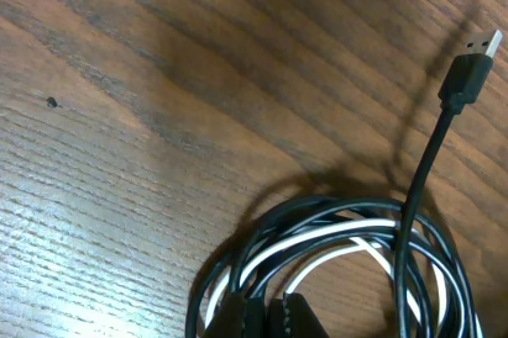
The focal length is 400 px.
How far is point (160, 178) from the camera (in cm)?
15.1
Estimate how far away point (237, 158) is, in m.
0.157
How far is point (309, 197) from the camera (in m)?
0.163
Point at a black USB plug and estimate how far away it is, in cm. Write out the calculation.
Pixel: (465, 79)
Endpoints: (453, 61), (486, 76)
Apparent size = √((486 - 453)² + (76 - 61)²) = 36 px
True size ≈ 1.4 cm
Depth = focal length × true size / apparent size = 400 × 1.4 / 36 = 15.6 cm
